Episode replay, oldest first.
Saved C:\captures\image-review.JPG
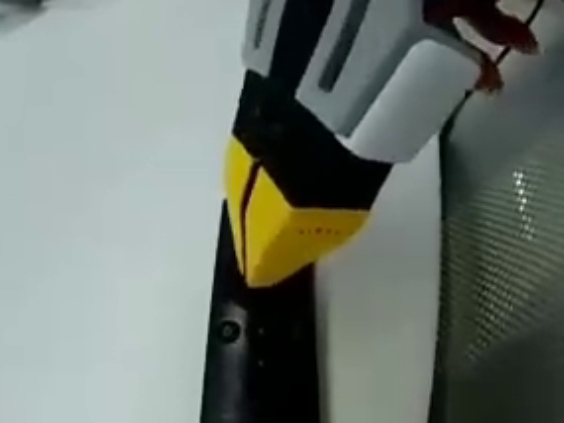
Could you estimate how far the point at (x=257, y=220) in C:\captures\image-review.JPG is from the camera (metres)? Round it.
0.12
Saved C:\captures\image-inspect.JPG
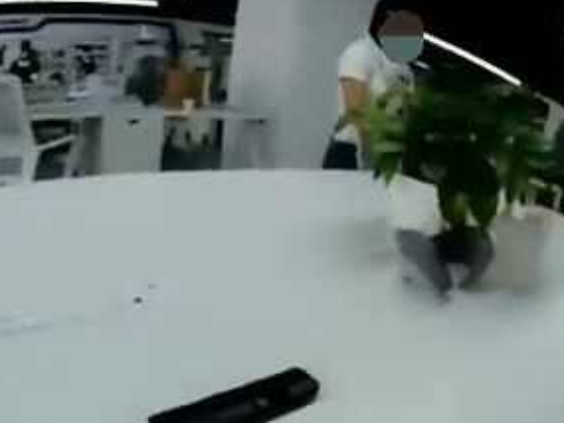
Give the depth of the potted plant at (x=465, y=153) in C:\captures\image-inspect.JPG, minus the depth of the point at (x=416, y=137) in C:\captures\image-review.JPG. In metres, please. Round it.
0.51
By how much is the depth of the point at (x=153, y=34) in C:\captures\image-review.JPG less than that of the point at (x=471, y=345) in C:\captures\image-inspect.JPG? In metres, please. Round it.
0.12
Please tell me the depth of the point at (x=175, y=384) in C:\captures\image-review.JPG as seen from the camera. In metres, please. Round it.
0.14
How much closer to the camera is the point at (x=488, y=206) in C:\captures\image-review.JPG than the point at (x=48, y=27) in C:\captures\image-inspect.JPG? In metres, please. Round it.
3.95
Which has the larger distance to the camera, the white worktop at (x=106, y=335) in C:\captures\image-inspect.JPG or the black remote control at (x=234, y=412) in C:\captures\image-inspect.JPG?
white worktop
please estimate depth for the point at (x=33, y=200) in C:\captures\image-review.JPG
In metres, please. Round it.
0.19
